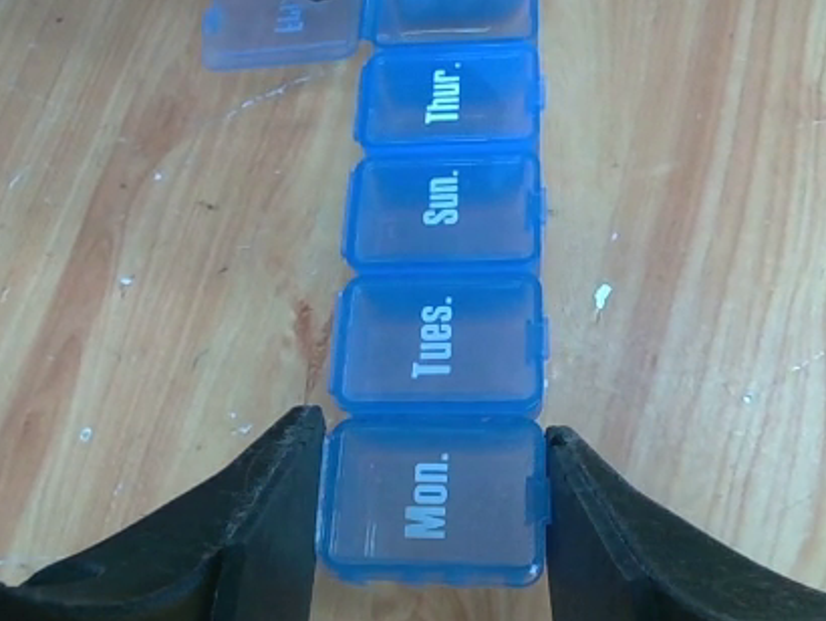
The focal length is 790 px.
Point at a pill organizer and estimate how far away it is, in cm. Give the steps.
Location: (430, 501)
Edges: (433, 418), (433, 581)
Apparent size = 581 - 418 = 163 px
Physical size ≈ 2.7 cm
Depth = focal length × physical size / apparent size = 790 × 2.7 / 163 = 13.1 cm
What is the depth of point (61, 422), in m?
0.19
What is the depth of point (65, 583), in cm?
6.8
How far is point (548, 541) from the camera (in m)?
0.13
